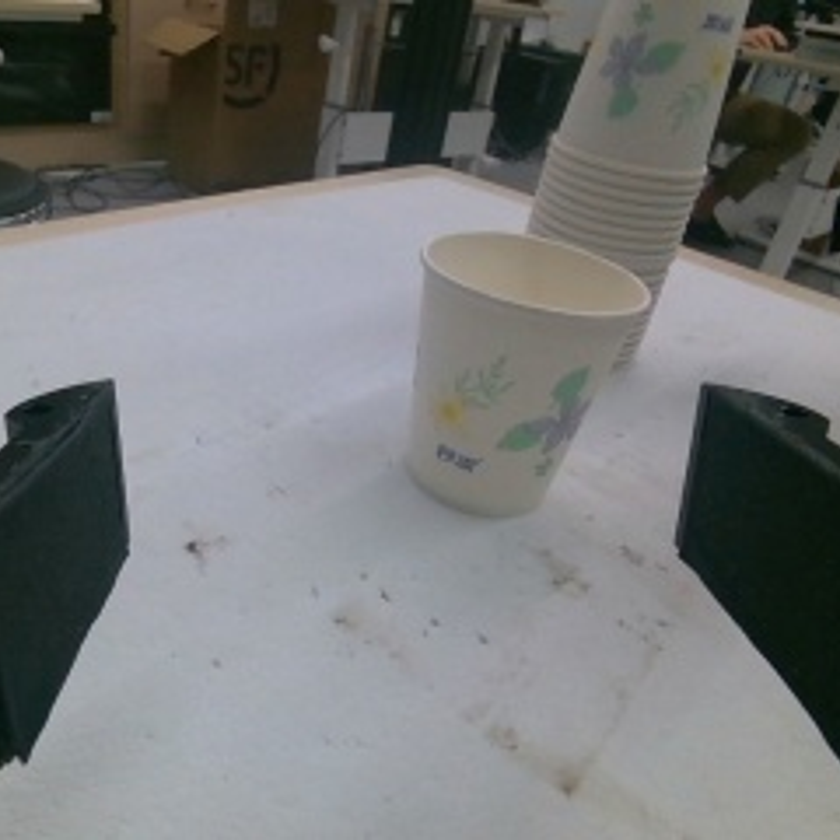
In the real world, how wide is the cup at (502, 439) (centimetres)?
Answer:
6.0 cm
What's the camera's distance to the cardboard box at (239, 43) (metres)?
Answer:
2.438 m
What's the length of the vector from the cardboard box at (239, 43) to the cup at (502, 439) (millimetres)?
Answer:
2534 mm
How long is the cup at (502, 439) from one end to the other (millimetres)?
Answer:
99 mm
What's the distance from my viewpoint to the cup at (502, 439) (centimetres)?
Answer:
24.7 cm
